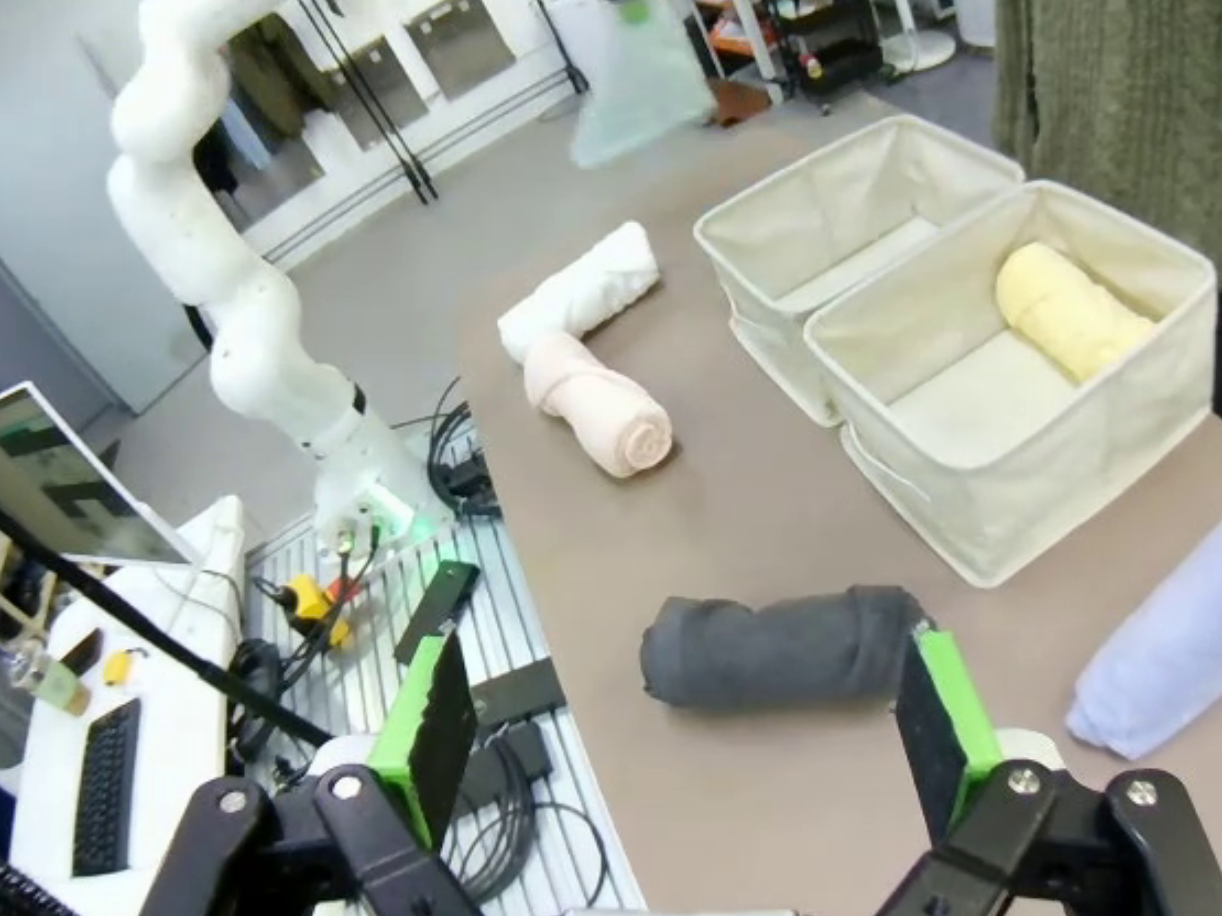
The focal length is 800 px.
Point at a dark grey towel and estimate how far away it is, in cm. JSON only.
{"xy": [815, 648], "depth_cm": 51.3}
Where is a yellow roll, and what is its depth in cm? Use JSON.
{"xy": [1051, 300], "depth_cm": 63.3}
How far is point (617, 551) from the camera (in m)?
0.74
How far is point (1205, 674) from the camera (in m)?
0.40
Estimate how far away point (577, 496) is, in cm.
80.4
